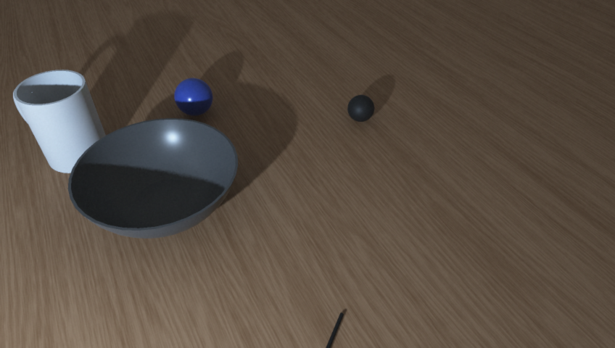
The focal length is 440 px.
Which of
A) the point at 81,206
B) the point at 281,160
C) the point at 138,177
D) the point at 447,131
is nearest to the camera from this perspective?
the point at 81,206

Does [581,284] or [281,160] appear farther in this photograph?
[281,160]

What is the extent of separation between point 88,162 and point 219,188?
15.7 centimetres

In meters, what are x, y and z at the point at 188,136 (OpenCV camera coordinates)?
(-0.157, -0.049, 0.580)

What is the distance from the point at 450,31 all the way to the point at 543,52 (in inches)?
7.22

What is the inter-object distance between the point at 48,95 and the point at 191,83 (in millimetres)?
185

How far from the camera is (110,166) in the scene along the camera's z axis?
1.804 ft

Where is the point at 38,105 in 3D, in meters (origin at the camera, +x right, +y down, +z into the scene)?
(-0.312, -0.079, 0.511)

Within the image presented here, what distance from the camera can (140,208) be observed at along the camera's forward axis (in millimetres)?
538

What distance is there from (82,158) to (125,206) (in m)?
0.075

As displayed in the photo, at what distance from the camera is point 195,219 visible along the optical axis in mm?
463

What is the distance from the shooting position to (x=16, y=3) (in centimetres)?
96.5

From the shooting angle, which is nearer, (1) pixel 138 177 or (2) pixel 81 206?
(2) pixel 81 206

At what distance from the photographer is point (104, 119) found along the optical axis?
67.1 cm

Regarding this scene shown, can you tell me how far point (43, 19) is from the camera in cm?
91.0

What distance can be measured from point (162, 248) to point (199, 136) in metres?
0.155

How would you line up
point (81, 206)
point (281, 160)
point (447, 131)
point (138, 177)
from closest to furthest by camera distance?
point (81, 206) < point (138, 177) < point (281, 160) < point (447, 131)

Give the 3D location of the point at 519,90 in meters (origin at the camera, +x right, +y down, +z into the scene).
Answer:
(0.364, -0.143, 0.757)

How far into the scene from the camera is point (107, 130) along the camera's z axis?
2.138ft

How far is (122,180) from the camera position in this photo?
0.556 m

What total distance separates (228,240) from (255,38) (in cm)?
49.9

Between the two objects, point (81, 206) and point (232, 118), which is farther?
point (232, 118)

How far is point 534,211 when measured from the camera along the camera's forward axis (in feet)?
1.822
